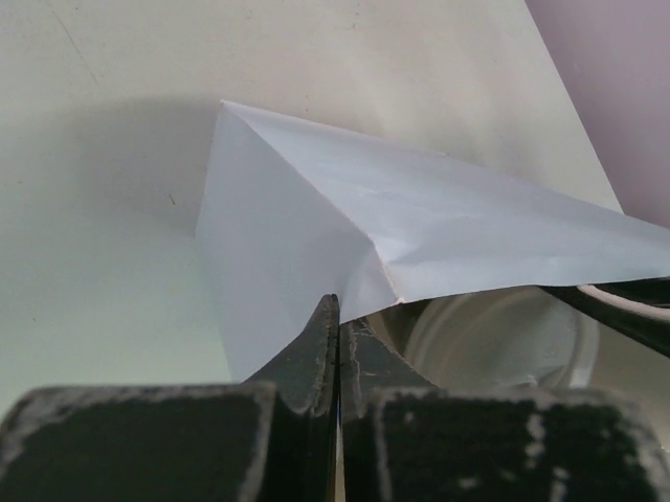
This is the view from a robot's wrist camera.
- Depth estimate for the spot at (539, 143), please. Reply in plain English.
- The estimated depth of the spot at (539, 143) from the camera is 61.2cm.
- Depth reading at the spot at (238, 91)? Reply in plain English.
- From the viewpoint of this photo, the spot at (238, 91) is 41.6cm away.
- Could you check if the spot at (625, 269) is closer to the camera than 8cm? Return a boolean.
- False
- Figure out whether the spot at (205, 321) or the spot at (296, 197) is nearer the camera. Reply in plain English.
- Of the spot at (296, 197) and the spot at (205, 321), the shallower in depth is the spot at (296, 197).
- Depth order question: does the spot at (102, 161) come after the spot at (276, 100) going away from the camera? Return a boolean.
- False
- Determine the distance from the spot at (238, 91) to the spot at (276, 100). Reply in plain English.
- The 3D distance between the spot at (238, 91) and the spot at (276, 100) comes to 3.7cm.
